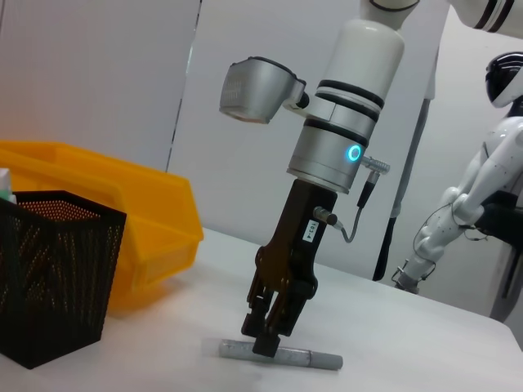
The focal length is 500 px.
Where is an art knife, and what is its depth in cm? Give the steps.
Location: (282, 355)
Edges: (218, 347), (342, 364)
Size in the image = √((342 − 218)² + (364 − 347)²) = 125 px
Real size ≈ 11.6 cm
Depth = focal length × real size / size in the image = 500 × 11.6 / 125 = 46.4 cm
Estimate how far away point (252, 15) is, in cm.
84.0
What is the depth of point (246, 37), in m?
0.846
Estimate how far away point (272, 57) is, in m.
0.839
